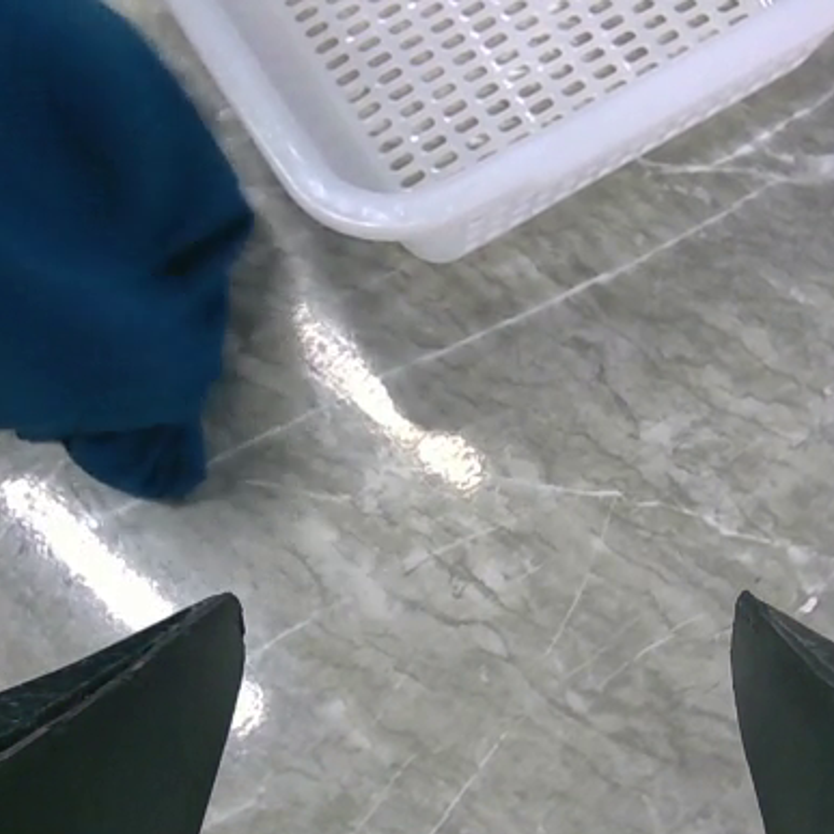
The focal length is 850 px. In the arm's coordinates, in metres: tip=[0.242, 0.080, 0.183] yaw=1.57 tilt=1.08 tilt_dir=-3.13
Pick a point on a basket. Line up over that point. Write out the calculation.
Basket: pixel (425, 123)
Spot straight below the gripper: (514, 658)
Error right in the picture ≈ -0.039 m
Error up in the picture ≈ 0.229 m
Picture right, in the arm's axes = (cos(yaw), sin(yaw)) = (cos(1.57), sin(1.57)) = (0.001, 1.000)
Picture up, in the arm's axes = (-sin(yaw), cos(yaw)) = (-1.000, 0.001)
Move = error right × picture right + error up × picture up = -0.039 × (0.001, 1.000) + 0.229 × (-1.000, 0.001) = (-0.229, -0.039) m
Target = tip + move = (0.242, 0.080) + (-0.229, -0.039) = (0.013, 0.041) m
Length of the move = √((-0.229)² + (-0.039)²) = 0.232 m
Already lined up (within 0.02 m)? 0.232 ≥ 0.02, so no
